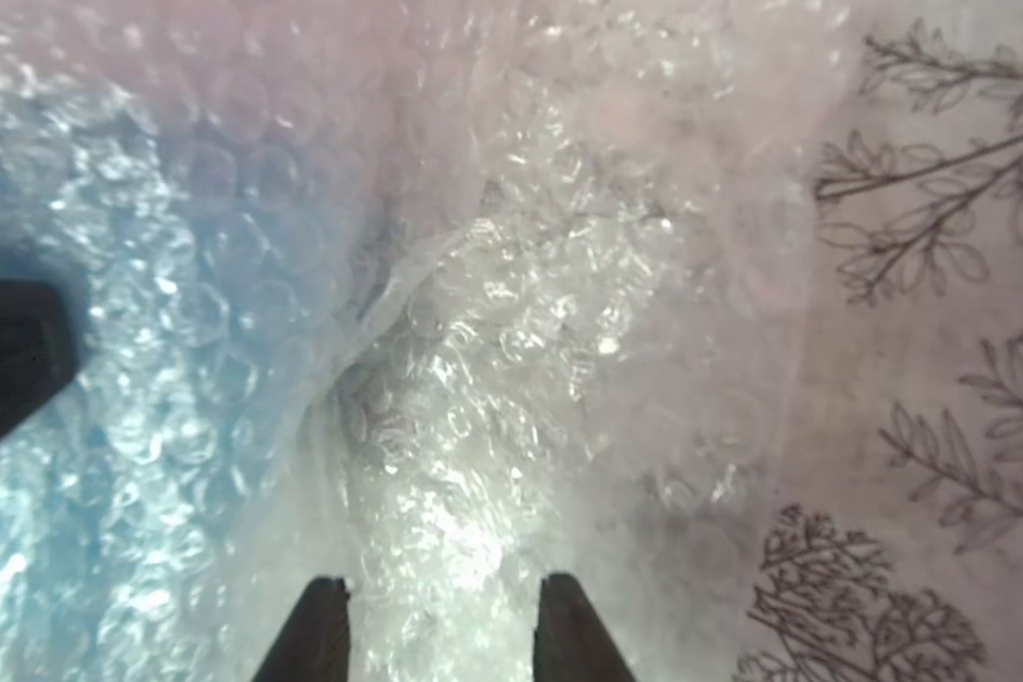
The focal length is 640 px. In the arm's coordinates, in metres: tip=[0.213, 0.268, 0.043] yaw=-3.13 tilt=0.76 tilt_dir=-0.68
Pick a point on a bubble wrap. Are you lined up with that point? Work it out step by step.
Bubble wrap: at (539, 31)
Going straight down, the gripper lands at: (547, 538)
Gap right in the picture ≈ -0.001 m
Gap up in the picture ≈ 0.090 m
Picture right, in the arm's axes = (cos(yaw), sin(yaw)) = (cos(-3.13), sin(-3.13)) = (-1.000, -0.012)
Picture up, in the arm's axes = (-sin(yaw), cos(yaw)) = (0.012, -1.000)
Move = gap right * picture right + gap up * picture up = -0.001 * (-1.000, -0.012) + 0.090 * (0.012, -1.000) = (0.002, -0.090) m
Target = tip + move = (0.213, 0.268) + (0.002, -0.090) = (0.215, 0.178) m
Distance to move = sqrt(0.002^2 + (-0.090)^2) = 0.090 m
Lined up (within 0.02 m)? 0.090 >= 0.02, so no
